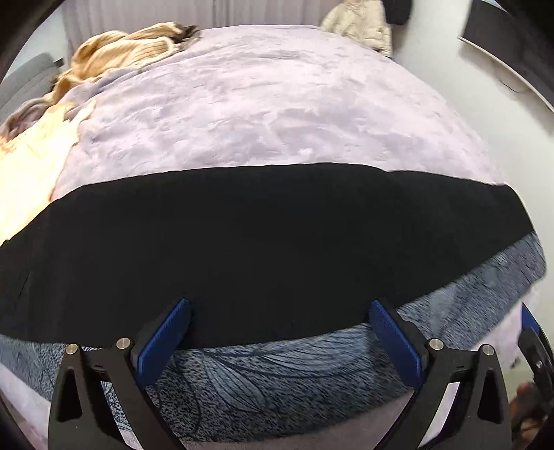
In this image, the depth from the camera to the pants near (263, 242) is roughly 130 millimeters.
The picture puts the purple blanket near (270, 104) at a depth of 243 millimeters.
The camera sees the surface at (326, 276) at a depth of 122 millimeters.
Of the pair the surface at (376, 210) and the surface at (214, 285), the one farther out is the surface at (376, 210).
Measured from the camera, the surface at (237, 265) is 123 millimeters away.
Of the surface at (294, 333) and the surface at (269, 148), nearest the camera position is the surface at (294, 333).
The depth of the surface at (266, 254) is 126 millimeters.
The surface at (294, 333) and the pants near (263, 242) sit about 56 millimeters from each other.
